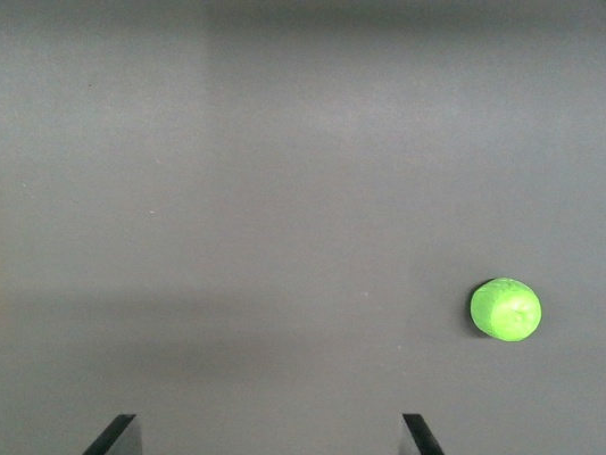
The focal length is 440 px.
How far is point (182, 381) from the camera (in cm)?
60.7
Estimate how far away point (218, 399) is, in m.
0.612
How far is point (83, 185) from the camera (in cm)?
55.1
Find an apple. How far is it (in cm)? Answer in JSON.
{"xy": [506, 309], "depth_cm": 50.2}
